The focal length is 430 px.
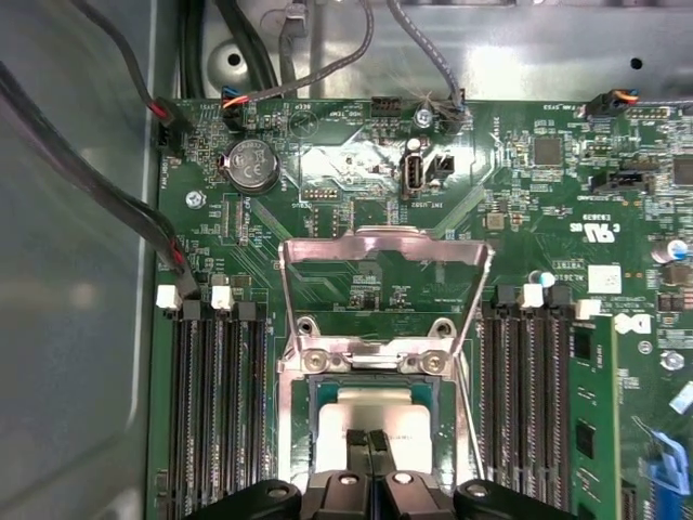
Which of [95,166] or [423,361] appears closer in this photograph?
[95,166]

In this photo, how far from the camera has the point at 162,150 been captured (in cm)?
17.5

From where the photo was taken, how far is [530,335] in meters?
0.168

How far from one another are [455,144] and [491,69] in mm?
47

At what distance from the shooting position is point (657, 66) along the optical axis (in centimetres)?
19.4

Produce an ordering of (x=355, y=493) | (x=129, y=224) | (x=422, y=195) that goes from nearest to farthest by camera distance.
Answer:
(x=355, y=493)
(x=129, y=224)
(x=422, y=195)

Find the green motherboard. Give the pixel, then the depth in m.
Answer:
(357, 173), 0.178 m

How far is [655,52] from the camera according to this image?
0.195m

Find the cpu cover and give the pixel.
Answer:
(325,249)

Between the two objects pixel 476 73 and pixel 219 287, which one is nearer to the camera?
pixel 219 287

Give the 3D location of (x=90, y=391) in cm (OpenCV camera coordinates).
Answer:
(-8.4, 4.1, 13.9)

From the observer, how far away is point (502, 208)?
176 millimetres

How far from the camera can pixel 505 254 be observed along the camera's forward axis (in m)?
0.175

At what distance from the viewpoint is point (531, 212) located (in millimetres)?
176

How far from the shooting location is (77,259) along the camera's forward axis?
13.1 centimetres

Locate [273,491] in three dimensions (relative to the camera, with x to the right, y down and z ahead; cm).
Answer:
(-1.7, 5.2, 9.8)

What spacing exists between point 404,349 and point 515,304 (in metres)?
0.046

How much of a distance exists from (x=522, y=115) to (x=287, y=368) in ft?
0.470

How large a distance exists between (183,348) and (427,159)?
0.411 feet
